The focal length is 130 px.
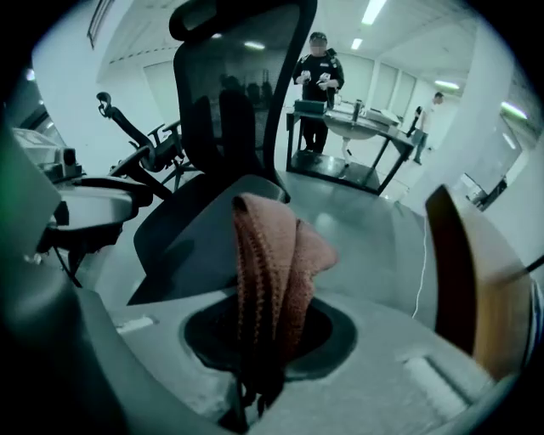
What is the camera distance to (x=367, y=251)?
771 mm

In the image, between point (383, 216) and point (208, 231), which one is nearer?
point (208, 231)

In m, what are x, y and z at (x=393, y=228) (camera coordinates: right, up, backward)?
(0.996, -0.079, -0.842)

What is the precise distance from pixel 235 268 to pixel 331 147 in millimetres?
2215

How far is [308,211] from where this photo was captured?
0.976m

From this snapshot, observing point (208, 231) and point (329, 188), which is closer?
point (208, 231)

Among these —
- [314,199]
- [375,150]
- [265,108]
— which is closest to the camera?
[265,108]

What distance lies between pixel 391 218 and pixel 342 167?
0.690m

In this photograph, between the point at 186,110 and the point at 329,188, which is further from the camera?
the point at 329,188

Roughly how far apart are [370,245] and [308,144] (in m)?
1.286

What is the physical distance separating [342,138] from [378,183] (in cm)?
58.3

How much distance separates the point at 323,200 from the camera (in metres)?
1.030

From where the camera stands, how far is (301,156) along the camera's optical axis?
1.321 meters

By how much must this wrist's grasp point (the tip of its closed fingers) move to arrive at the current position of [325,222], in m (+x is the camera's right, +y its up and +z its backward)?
(0.397, 0.026, -0.810)

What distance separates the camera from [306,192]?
1.086 m

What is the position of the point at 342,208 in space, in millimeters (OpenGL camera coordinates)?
(559, 82, -974)

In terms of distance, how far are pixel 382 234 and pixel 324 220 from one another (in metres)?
0.489

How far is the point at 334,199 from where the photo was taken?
1029 mm

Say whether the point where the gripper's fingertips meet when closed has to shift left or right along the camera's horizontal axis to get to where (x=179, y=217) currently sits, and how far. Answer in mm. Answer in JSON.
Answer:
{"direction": "left", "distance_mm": 344}

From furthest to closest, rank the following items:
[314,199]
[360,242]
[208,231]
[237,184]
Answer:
[314,199]
[360,242]
[237,184]
[208,231]

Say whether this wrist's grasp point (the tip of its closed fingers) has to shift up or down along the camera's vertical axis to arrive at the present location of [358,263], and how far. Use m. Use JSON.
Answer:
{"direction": "down", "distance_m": 0.244}

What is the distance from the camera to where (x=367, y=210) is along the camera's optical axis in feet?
3.124

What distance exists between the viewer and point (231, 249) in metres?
0.108

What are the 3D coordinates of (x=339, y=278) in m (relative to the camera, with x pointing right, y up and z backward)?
(0.402, -0.363, -0.693)

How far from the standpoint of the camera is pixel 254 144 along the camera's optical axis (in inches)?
11.73

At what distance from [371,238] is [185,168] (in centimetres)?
189.2

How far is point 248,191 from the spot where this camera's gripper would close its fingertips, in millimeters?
98
